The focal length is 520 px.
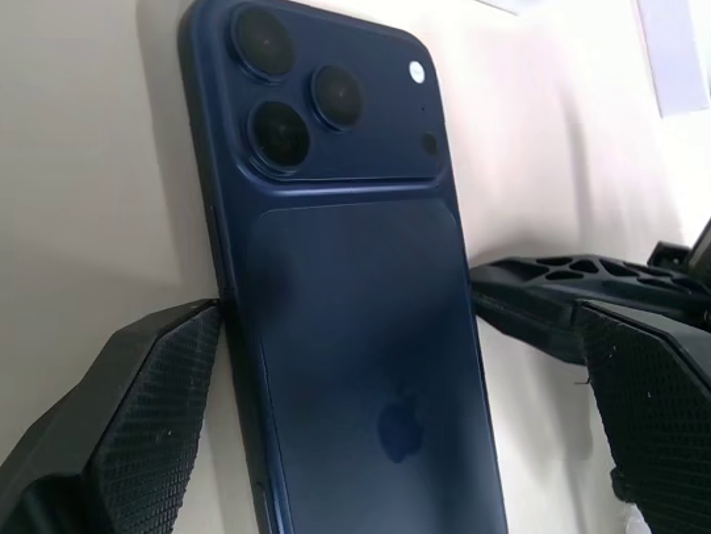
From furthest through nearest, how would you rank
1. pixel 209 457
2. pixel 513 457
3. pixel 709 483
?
pixel 513 457
pixel 209 457
pixel 709 483

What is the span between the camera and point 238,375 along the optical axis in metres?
0.097

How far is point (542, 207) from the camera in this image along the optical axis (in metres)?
0.195

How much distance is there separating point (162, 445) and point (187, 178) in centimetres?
4.9

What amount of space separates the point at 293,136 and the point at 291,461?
64 mm

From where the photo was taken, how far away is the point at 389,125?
126 millimetres

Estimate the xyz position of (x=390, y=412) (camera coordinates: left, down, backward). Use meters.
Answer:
(-0.008, 0.033, -0.118)

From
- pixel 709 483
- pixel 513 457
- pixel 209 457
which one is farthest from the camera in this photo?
pixel 513 457

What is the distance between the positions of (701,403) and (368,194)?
0.076 meters

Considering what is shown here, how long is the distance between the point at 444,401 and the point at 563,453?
0.272 feet

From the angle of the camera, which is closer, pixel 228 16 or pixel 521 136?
pixel 228 16

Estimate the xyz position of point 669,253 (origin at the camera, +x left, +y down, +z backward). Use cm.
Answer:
(-11.4, -0.5, -18.7)

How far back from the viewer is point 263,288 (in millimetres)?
98

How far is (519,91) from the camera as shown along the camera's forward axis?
19.1 cm

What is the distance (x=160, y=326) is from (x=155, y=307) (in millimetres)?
15

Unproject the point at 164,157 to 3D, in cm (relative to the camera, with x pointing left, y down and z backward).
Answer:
(3.5, -2.0, -9.5)

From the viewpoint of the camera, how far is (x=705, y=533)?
6.6cm

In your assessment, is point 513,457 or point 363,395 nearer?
point 363,395

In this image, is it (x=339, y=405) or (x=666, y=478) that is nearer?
(x=666, y=478)

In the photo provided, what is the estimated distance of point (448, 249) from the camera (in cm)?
13.9

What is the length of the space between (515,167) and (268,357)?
4.91 inches

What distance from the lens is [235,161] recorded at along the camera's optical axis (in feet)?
0.318

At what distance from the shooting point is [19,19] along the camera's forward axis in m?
0.082
